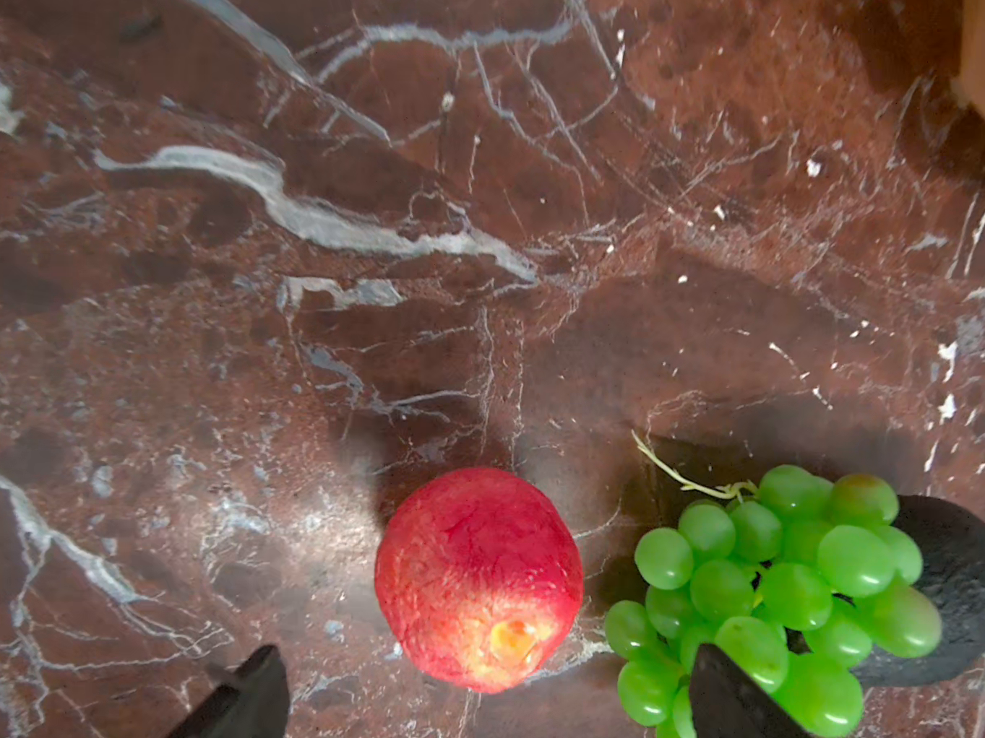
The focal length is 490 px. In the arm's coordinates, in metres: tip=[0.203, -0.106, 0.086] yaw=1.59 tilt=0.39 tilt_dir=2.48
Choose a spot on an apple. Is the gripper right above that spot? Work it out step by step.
Apple: pixel (479, 576)
Going straight down, the gripper lands at: (452, 592)
Error right in the picture ≈ 0.007 m
Error up in the picture ≈ 0.004 m
Picture right, in the arm's axes = (cos(yaw), sin(yaw)) = (cos(1.59), sin(1.59)) = (-0.019, 1.000)
Picture up, in the arm's axes = (-sin(yaw), cos(yaw)) = (-1.000, -0.019)
Move = error right * picture right + error up * picture up = 0.007 * (-0.019, 1.000) + 0.004 * (-1.000, -0.019) = (-0.004, 0.007) m
Target = tip + move = (0.203, -0.106) + (-0.004, 0.007) = (0.199, -0.099) m
Distance to move = sqrt((-0.004)^2 + 0.007^2) = 0.008 m
Lined up (within 0.02 m)? 0.008 < 0.02, so yes
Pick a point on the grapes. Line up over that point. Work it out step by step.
Grapes: pixel (770, 602)
Going straight down, the gripper lands at: (452, 592)
Error right in the picture ≈ 0.100 m
Error up in the picture ≈ -0.018 m
Picture right, in the arm's axes = (cos(yaw), sin(yaw)) = (cos(1.59), sin(1.59)) = (-0.019, 1.000)
Picture up, in the arm's axes = (-sin(yaw), cos(yaw)) = (-1.000, -0.019)
Move = error right * picture right + error up * picture up = 0.100 * (-0.019, 1.000) + (-0.018) * (-1.000, -0.019) = (0.016, 0.100) m
Target = tip + move = (0.203, -0.106) + (0.016, 0.100) = (0.219, -0.006) m
Distance to move = sqrt(0.016^2 + 0.100^2) = 0.101 m
Lined up to begin with (within 0.02 m)? 0.101 >= 0.02, so no
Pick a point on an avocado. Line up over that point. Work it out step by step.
Avocado: pixel (966, 587)
Going straight down, the gripper lands at: (452, 592)
Error right in the picture ≈ 0.174 m
Error up in the picture ≈ -0.020 m
Picture right, in the arm's axes = (cos(yaw), sin(yaw)) = (cos(1.59), sin(1.59)) = (-0.019, 1.000)
Picture up, in the arm's axes = (-sin(yaw), cos(yaw)) = (-1.000, -0.019)
Move = error right * picture right + error up * picture up = 0.174 * (-0.019, 1.000) + (-0.020) * (-1.000, -0.019) = (0.017, 0.174) m
Target = tip + move = (0.203, -0.106) + (0.017, 0.174) = (0.220, 0.068) m
Distance to move = sqrt(0.017^2 + 0.174^2) = 0.175 m
Lined up to begin with (within 0.02 m)? 0.175 >= 0.02, so no
